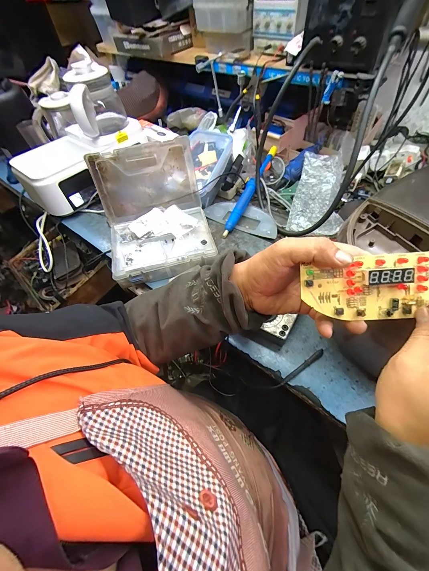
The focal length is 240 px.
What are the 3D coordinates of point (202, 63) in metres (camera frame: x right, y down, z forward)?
(-0.034, -0.616, 0.672)

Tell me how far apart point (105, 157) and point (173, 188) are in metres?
0.163

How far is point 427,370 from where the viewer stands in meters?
0.188

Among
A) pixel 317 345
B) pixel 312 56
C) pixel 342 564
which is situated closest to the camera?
pixel 342 564

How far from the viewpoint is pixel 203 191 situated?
63.1 cm

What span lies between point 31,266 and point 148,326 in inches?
27.08

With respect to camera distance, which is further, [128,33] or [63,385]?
[128,33]

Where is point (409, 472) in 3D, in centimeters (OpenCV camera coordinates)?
(14.1, 13.5, 17.5)

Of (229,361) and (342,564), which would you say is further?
(229,361)

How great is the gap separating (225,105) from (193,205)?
462 millimetres

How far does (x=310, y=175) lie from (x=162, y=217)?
35.5cm

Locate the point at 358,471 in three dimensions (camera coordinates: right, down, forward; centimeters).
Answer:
(12.4, 16.0, 20.9)

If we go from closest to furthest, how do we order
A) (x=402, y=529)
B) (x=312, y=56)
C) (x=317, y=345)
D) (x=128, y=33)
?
(x=402, y=529) < (x=317, y=345) < (x=312, y=56) < (x=128, y=33)

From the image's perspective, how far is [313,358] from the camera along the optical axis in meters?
0.431

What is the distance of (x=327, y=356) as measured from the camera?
43.4 centimetres

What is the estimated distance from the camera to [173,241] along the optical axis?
0.563m

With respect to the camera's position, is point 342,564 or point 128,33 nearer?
point 342,564

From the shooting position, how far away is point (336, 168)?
53.4 cm

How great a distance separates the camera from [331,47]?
20.51 inches

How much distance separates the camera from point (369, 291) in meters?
0.235

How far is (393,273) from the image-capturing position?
8.74 inches

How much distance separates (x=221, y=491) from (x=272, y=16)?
3.004 feet

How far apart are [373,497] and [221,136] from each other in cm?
79.1
